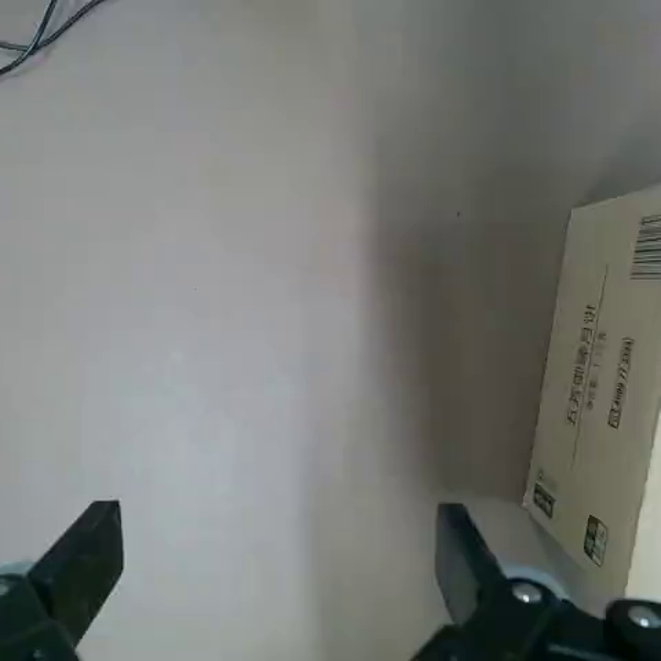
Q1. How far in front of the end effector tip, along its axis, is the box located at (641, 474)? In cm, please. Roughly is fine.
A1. Approximately 25 cm.

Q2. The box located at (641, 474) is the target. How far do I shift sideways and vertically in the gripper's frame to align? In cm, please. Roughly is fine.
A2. Right: 26 cm, then down: 9 cm.

